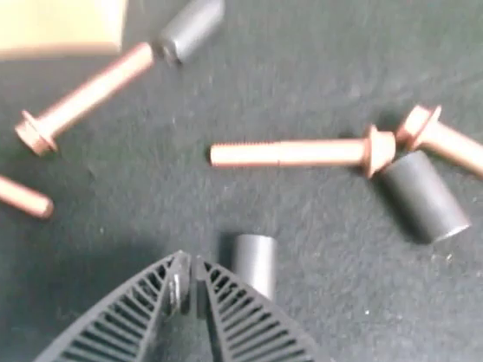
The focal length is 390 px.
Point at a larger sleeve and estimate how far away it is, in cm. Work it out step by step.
Position in the image: (422, 195)
Edges: (395, 161), (447, 237)
Apparent size = √((447 - 395)² + (237 - 161)²) = 92 px
Physical size ≈ 3.6 cm
Depth = focal length · physical size / apparent size = 390 · 3.6 / 92 = 15.3 cm
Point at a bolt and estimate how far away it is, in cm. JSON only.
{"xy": [296, 153], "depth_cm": 17.4}
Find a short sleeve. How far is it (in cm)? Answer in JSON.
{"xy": [255, 264], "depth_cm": 15.1}
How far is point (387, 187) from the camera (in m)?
0.17
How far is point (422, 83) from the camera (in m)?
0.19
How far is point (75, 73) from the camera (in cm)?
20.7
